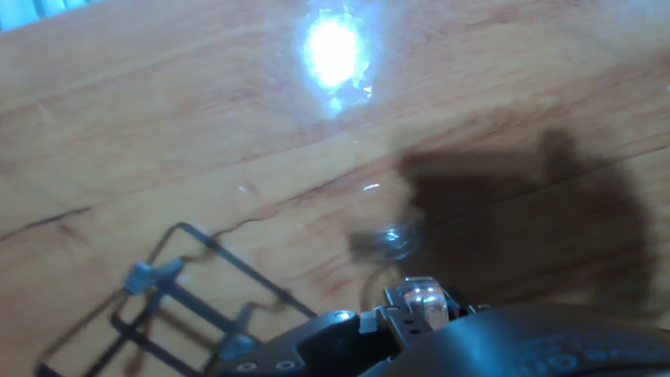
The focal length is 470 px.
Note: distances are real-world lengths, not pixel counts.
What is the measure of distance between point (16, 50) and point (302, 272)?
32.2 cm

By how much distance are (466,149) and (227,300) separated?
10.34 inches

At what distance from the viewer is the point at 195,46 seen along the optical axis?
412mm

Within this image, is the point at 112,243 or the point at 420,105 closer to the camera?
the point at 420,105

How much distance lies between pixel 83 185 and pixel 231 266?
15.5 cm

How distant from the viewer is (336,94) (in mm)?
414

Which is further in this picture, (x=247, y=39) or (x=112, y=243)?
(x=112, y=243)

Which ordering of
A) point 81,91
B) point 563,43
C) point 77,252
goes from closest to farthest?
point 563,43 → point 81,91 → point 77,252

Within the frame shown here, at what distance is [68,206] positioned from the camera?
17.43 inches

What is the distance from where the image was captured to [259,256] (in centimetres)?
44.4

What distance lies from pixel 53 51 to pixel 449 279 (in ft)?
1.340

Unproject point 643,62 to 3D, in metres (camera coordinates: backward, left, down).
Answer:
(-0.397, -0.252, -0.107)

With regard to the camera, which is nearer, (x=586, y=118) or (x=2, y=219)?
(x=586, y=118)

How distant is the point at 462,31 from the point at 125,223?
1.141ft

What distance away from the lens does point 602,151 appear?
41.3cm

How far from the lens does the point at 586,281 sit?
0.435 meters

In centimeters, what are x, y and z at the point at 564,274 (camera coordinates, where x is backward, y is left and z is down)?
(-43.5, -20.4, 7.7)

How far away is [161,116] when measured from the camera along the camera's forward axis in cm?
42.4

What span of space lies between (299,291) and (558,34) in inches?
12.60

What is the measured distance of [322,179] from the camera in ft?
1.405

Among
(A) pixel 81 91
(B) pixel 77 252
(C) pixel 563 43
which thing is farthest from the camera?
(B) pixel 77 252

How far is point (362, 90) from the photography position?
0.412 meters

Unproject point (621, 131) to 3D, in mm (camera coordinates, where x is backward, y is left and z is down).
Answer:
(-409, -240, -51)
